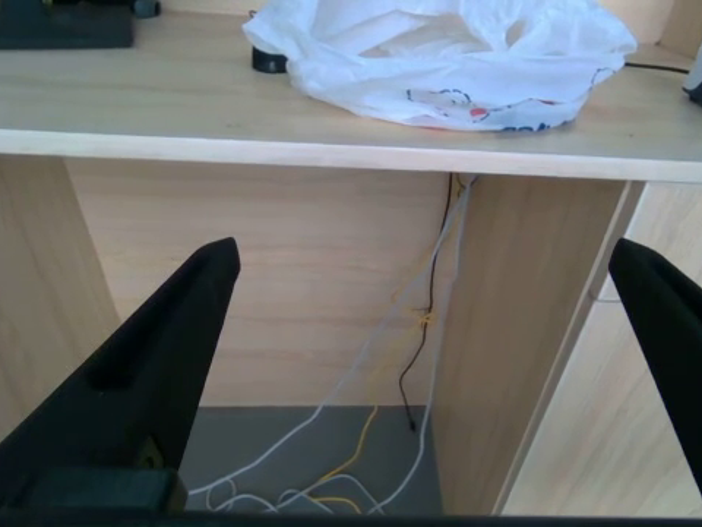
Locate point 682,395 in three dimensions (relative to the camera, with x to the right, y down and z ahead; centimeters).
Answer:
(6.9, 2.8, 9.4)

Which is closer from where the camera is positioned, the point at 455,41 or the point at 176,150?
the point at 176,150

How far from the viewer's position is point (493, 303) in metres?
0.747

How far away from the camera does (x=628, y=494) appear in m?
0.679

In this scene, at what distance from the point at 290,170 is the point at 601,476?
0.714 meters

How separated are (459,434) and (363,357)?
332 mm

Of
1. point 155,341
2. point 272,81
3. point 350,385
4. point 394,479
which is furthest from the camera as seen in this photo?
point 350,385

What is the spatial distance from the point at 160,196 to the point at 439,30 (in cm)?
63.9

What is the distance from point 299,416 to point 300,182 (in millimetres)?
650

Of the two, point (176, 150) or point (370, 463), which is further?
point (370, 463)

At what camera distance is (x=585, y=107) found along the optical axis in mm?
463

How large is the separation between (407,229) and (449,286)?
16.3 centimetres

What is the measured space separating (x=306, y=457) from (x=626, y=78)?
3.430 feet

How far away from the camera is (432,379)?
1217mm

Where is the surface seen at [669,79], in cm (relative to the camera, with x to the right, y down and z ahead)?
(39.6, -23.0, 56.9)

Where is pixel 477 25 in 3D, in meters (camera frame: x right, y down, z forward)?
(0.130, -0.244, 0.489)

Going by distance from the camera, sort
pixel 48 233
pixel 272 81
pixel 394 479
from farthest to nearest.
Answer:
pixel 394 479 > pixel 48 233 > pixel 272 81

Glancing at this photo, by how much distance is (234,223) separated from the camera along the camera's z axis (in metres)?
0.974

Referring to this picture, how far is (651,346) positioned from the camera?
106mm

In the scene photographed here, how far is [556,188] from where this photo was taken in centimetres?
53.8

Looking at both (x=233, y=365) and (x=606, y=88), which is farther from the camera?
(x=233, y=365)

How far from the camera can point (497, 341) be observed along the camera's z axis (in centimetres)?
72.9

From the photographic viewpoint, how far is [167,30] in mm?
657
